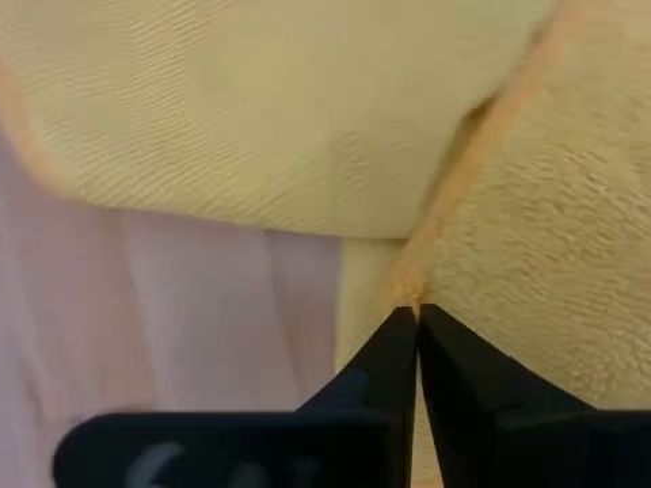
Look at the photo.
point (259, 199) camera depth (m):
0.123
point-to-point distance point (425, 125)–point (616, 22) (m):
0.053
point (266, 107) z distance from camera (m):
0.123
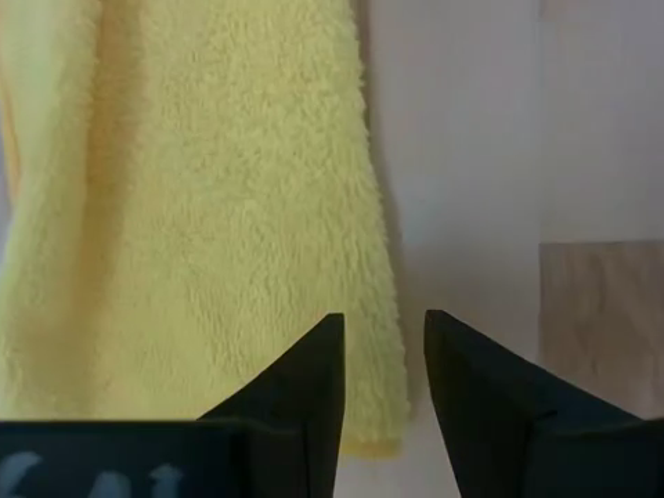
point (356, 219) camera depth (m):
0.121
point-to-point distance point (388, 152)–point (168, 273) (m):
0.078
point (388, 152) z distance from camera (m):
0.119
